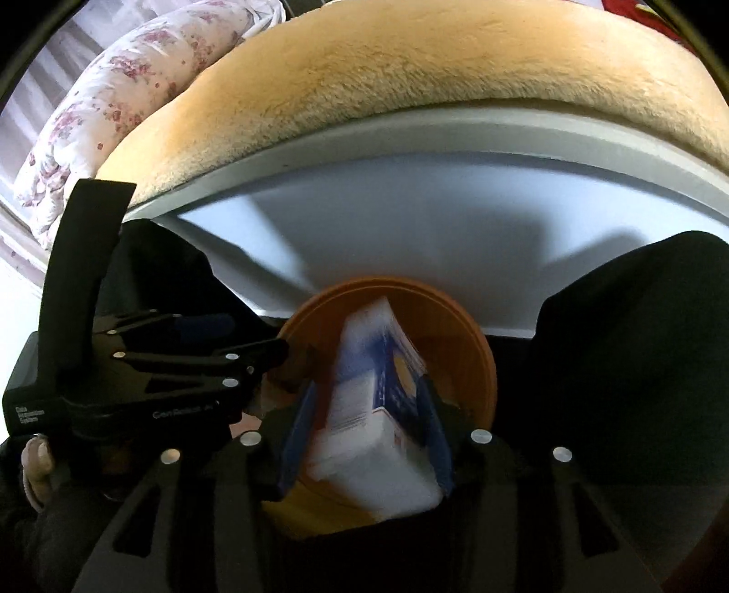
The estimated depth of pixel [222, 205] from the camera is 8.8 inches.
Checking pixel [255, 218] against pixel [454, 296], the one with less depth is pixel [255, 218].
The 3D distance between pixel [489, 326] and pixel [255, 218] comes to 13.8 inches.
